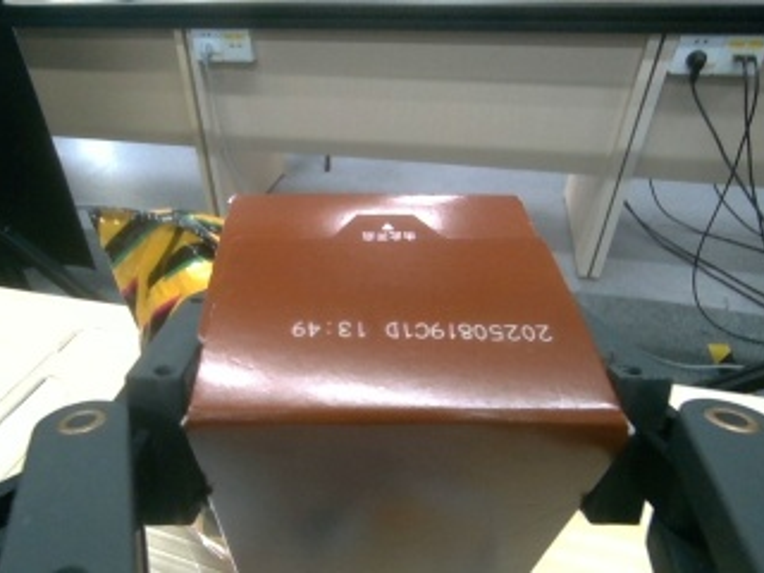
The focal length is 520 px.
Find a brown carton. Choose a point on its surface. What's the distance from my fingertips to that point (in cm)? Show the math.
Where the fingertips would meet: at (367, 318), depth ~ 11.2 cm
Brown carton: at (383, 313), depth ~ 7.5 cm
Forward = object depth - fingertip depth = 7.5 - 11.2 = -3.7 cm
Right of the fingertips ~ -0.1 cm
Down from the fingertips ~ -0.3 cm
Straight-line distance = sqrt(forward**2 + right**2 + down**2) = sqrt((-3.7)**2 + (-0.1)**2 + (-0.3)**2) = 3.7 cm
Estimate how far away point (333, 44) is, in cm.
131.5
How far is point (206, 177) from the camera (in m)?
1.634
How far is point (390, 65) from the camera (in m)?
1.309
